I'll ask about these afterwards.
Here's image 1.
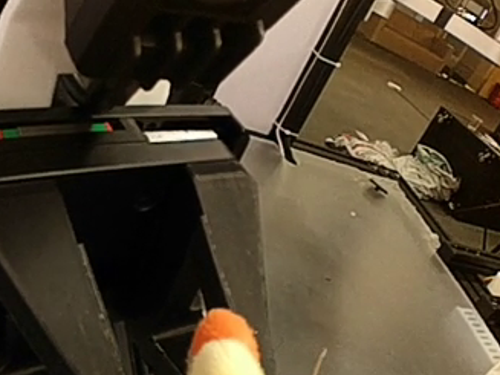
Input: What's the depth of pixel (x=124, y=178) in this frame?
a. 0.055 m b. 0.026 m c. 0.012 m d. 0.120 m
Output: d. 0.120 m
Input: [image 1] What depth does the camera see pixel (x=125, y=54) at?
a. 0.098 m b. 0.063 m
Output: a. 0.098 m
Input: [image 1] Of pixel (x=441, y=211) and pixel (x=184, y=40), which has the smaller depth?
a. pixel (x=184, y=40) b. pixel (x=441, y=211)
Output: a. pixel (x=184, y=40)
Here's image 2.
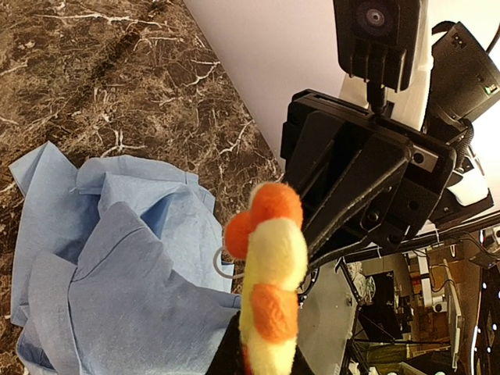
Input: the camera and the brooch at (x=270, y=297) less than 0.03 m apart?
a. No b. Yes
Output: a. No
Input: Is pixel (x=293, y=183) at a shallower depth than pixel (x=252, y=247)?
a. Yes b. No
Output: b. No
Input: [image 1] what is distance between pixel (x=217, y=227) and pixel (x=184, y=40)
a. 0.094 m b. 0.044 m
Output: b. 0.044 m
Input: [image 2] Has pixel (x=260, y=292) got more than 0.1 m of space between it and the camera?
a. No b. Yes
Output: a. No
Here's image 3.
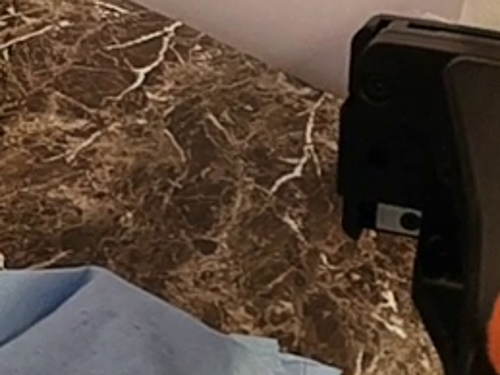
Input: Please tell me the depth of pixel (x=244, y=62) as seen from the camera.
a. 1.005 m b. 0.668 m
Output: b. 0.668 m
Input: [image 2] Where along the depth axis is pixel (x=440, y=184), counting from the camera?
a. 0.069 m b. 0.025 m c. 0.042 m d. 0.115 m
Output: d. 0.115 m
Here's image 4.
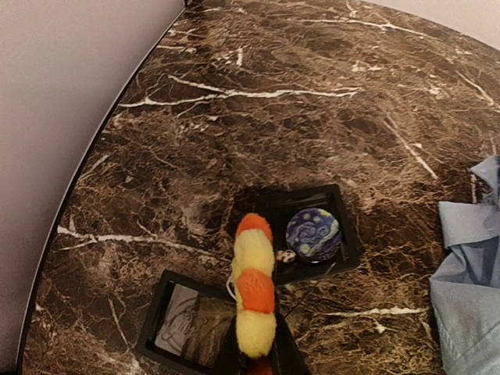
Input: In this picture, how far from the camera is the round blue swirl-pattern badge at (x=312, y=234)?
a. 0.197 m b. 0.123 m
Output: a. 0.197 m
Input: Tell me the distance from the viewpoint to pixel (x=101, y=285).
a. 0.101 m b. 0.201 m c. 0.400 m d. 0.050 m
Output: b. 0.201 m
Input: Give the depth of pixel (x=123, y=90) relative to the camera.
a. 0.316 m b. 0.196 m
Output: a. 0.316 m
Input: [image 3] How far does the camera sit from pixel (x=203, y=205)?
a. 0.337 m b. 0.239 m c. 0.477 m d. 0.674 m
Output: c. 0.477 m
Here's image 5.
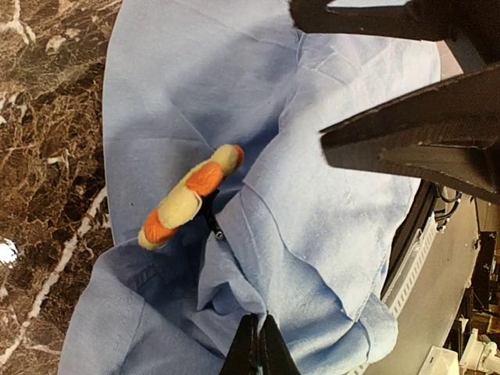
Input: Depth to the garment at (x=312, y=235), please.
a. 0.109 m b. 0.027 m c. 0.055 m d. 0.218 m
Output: a. 0.109 m
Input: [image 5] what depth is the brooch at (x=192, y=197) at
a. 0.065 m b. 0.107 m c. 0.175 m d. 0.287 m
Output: b. 0.107 m
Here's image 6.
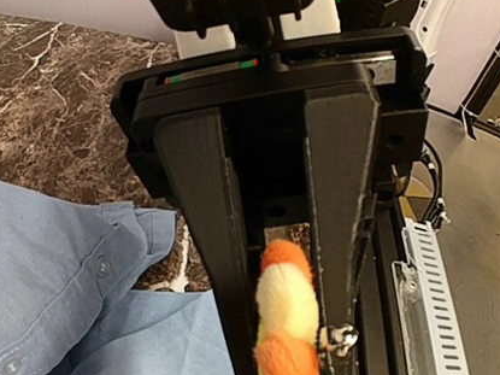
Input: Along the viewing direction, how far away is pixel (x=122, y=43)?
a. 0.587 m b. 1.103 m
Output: a. 0.587 m
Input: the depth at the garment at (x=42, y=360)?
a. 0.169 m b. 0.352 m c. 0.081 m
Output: a. 0.169 m
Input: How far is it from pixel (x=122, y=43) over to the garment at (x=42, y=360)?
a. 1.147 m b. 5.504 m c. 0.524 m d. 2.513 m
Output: c. 0.524 m
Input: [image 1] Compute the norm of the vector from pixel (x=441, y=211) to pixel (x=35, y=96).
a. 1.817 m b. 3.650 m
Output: b. 3.650 m
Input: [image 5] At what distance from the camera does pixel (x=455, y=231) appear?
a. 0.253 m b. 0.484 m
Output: b. 0.484 m
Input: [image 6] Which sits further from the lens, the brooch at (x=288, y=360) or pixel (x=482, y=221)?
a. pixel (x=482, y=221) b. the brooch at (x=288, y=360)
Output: a. pixel (x=482, y=221)
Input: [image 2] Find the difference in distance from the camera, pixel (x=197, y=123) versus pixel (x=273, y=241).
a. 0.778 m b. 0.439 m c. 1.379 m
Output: b. 0.439 m
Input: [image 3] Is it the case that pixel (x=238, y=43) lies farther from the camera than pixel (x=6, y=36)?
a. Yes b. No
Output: a. Yes
